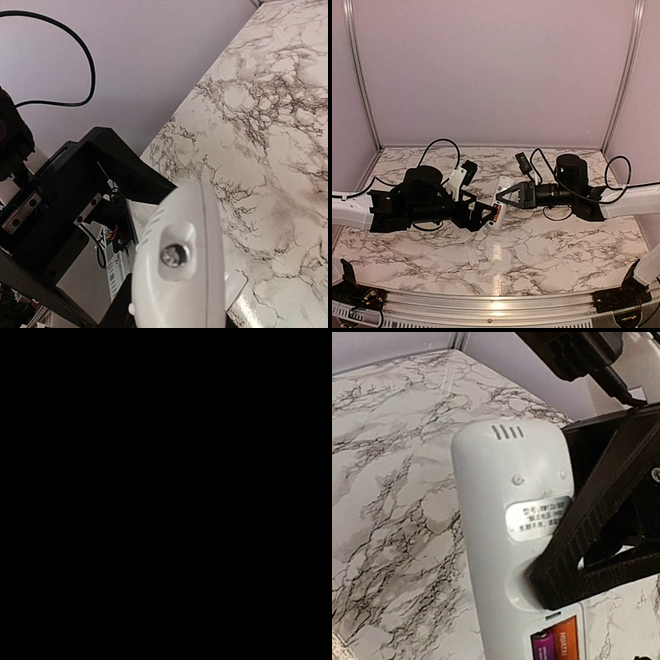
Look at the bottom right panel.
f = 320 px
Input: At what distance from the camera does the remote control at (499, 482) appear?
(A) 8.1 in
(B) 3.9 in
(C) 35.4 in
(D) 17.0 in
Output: (B) 3.9 in
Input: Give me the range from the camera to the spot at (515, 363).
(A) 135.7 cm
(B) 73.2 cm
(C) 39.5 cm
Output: (B) 73.2 cm
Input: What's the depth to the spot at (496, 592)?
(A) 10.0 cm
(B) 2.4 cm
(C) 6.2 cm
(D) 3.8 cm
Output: (A) 10.0 cm
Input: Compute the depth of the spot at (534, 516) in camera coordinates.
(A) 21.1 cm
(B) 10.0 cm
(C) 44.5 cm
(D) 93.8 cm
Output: (B) 10.0 cm
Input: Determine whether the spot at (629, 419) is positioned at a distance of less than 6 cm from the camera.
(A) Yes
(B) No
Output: (B) No
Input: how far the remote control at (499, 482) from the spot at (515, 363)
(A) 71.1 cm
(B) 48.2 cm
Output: (A) 71.1 cm
